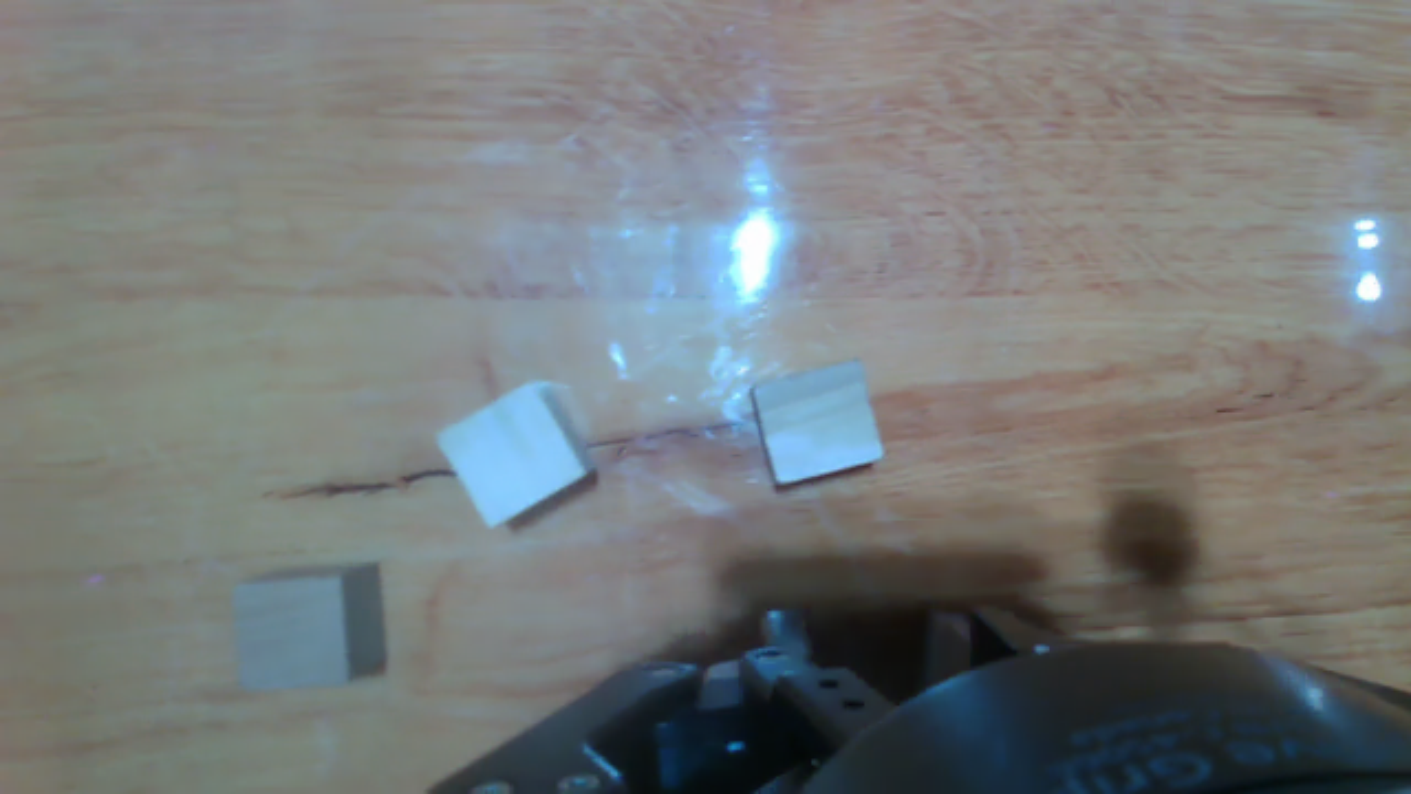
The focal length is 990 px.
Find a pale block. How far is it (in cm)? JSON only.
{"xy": [512, 448], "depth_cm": 26.7}
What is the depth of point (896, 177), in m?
0.297
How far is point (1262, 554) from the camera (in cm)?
29.7
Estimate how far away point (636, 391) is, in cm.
29.7
